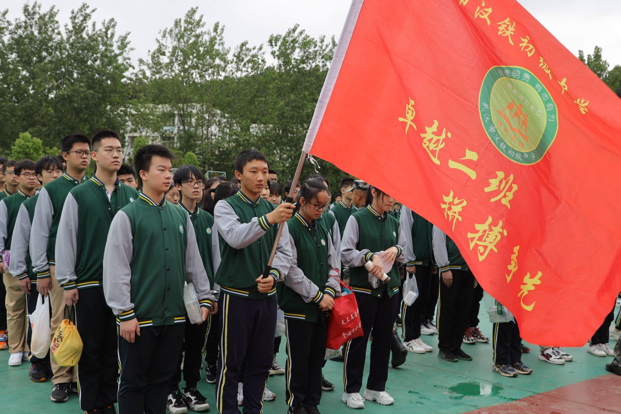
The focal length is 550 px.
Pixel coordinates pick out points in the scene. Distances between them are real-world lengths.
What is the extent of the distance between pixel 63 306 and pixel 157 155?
1.89 meters

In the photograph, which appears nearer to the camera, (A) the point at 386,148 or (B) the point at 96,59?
(A) the point at 386,148

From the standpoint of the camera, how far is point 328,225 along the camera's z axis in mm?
4753

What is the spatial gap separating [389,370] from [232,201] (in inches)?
116

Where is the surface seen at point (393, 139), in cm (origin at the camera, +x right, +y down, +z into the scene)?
(46, -38, 310)

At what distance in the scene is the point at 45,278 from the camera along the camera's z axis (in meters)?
4.43

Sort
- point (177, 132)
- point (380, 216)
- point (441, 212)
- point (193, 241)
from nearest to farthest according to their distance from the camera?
1. point (441, 212)
2. point (193, 241)
3. point (380, 216)
4. point (177, 132)

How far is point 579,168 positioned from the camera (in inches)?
136

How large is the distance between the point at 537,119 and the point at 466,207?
2.63 feet

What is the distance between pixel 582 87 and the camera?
3623 mm

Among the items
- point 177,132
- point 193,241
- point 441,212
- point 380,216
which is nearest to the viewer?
point 441,212

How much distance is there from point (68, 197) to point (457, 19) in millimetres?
2985

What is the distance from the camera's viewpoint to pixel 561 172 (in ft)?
11.2

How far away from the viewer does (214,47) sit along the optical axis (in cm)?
3391

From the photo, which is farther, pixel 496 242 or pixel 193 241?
pixel 193 241

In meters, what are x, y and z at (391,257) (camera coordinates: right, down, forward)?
(0.68, 0.43, 4.71)

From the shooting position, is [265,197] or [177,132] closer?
[265,197]

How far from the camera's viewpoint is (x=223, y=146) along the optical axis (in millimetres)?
31054

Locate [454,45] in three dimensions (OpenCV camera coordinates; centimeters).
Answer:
(85, -95, 330)

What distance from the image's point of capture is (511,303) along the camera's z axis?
3.04m

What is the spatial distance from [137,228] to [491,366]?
4.39 metres

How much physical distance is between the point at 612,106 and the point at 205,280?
297 centimetres

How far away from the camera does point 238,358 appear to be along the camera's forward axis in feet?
12.8
